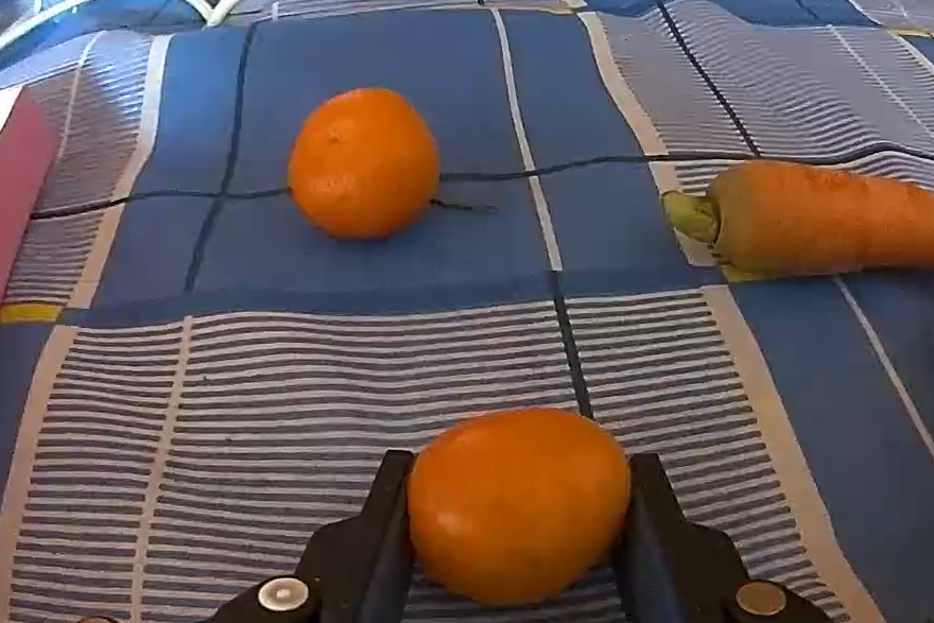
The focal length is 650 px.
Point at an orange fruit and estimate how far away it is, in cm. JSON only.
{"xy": [520, 498], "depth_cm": 9.4}
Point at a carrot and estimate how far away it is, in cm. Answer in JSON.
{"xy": [767, 215], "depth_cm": 15.0}
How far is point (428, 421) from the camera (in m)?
0.132
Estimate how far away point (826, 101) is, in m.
0.227
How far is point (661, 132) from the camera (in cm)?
20.6
